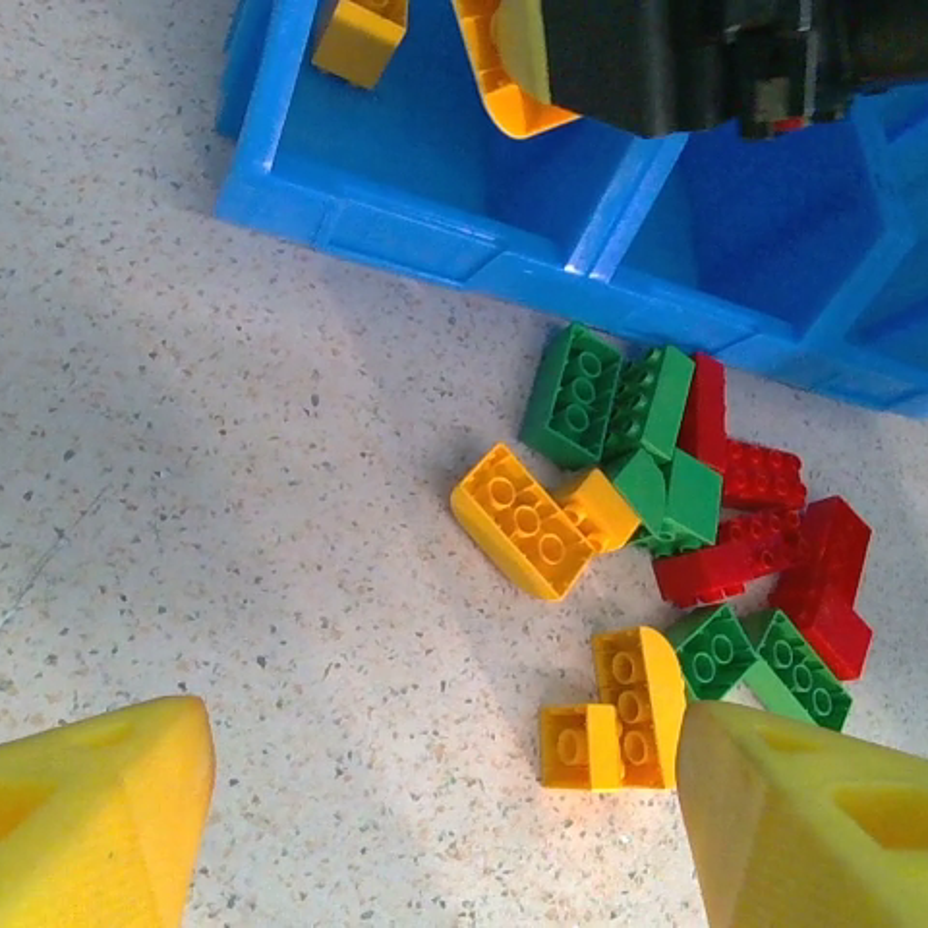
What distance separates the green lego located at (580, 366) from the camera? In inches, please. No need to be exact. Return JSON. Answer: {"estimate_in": 14}
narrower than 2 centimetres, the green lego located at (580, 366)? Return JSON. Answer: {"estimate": false}
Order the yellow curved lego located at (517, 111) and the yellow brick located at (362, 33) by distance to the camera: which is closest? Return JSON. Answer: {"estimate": "yellow curved lego"}
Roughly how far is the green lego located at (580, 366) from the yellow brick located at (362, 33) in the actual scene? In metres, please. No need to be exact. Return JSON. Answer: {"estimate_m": 0.18}
